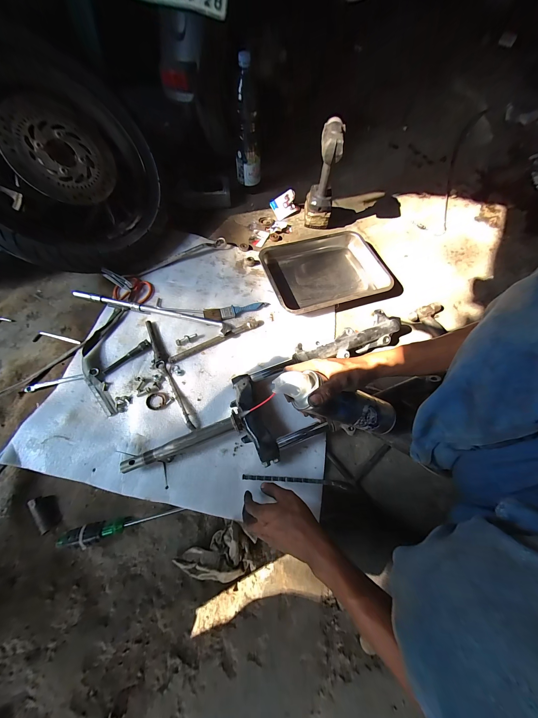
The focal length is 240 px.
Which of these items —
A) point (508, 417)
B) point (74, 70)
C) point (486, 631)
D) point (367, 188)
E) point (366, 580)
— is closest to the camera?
point (486, 631)

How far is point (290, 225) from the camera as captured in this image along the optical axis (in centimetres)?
84.7

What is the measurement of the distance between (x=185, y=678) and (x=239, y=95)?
1.270 meters

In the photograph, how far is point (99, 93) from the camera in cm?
60.8

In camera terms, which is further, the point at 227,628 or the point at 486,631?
the point at 227,628

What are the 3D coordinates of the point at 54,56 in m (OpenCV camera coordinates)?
(-0.474, -0.666, 0.535)

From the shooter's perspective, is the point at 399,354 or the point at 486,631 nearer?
the point at 486,631

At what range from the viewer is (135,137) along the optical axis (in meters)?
0.661

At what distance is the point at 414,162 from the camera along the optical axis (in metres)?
0.978

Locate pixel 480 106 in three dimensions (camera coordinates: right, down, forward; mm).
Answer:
(930, -1109, 1068)

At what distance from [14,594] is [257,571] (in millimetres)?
429

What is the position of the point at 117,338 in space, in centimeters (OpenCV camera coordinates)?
(-39.6, -5.3, 63.6)

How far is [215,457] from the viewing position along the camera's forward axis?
53.1cm

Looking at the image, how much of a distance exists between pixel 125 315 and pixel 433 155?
52.58 inches

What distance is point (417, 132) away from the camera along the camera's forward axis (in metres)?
1.001

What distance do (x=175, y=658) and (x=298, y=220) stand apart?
1.111 m

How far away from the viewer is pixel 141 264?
71.0 centimetres

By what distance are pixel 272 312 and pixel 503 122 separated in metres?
1.391

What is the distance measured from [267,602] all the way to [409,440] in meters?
0.394

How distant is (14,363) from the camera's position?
1.941 feet

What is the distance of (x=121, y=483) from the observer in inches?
19.73

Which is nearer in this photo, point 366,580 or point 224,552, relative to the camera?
point 366,580

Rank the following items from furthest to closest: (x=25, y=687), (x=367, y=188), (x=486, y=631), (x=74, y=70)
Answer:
(x=367, y=188), (x=74, y=70), (x=25, y=687), (x=486, y=631)
